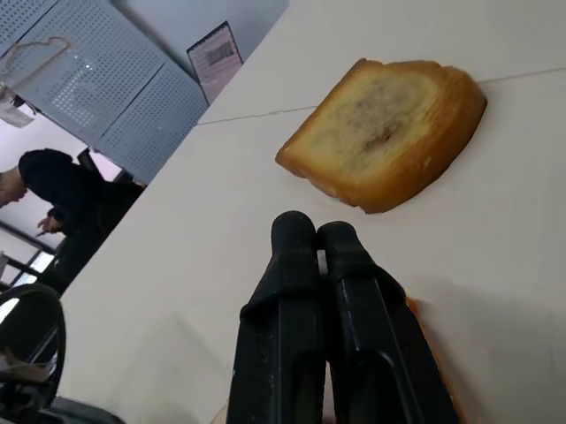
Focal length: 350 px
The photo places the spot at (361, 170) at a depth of 20.6 centimetres.
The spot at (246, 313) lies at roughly 6.7 centimetres from the camera.
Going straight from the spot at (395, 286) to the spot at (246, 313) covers 3.1 centimetres.
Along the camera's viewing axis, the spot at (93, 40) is 125.5 centimetres out.
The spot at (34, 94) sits 119.7 centimetres from the camera.
